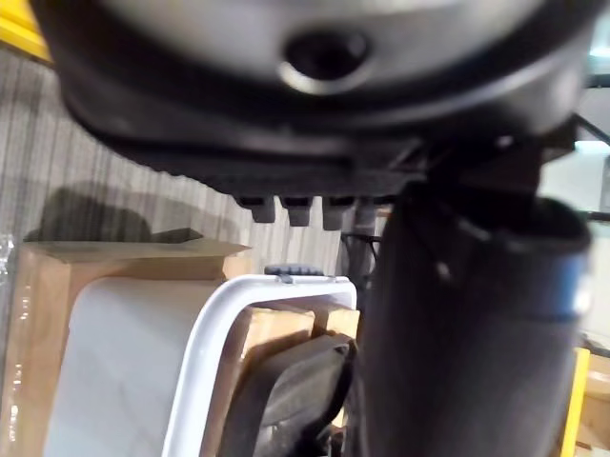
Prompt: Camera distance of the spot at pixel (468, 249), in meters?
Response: It's 0.047 m away.

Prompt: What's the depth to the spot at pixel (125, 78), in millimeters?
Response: Depth: 47 mm.

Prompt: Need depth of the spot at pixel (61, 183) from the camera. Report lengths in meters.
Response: Roughly 0.561 m from the viewpoint.

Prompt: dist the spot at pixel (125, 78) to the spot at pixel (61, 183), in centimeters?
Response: Just about 70.6 cm.

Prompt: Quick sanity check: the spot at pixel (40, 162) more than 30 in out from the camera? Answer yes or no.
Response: No.

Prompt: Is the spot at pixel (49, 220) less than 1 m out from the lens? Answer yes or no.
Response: Yes.

